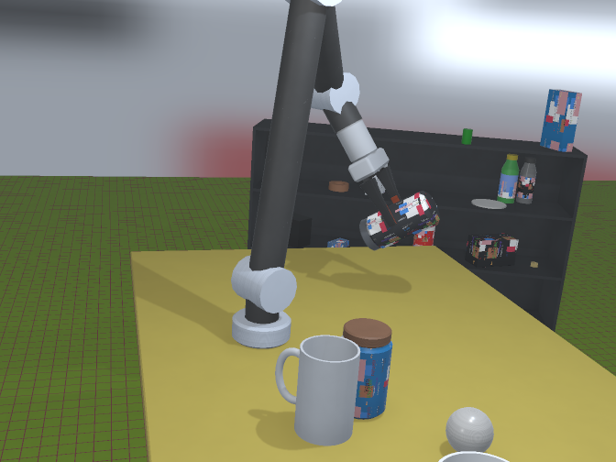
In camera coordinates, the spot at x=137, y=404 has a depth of 210 centimeters.
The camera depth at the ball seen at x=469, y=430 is 81 centimeters.
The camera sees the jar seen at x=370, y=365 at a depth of 87 centimeters.
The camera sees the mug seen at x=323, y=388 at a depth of 82 centimeters.
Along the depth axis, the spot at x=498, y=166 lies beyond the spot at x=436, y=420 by 111 centimeters.
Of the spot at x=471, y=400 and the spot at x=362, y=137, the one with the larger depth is the spot at x=362, y=137.
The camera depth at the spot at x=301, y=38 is 98 centimeters.
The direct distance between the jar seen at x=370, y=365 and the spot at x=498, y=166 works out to 130 centimeters.
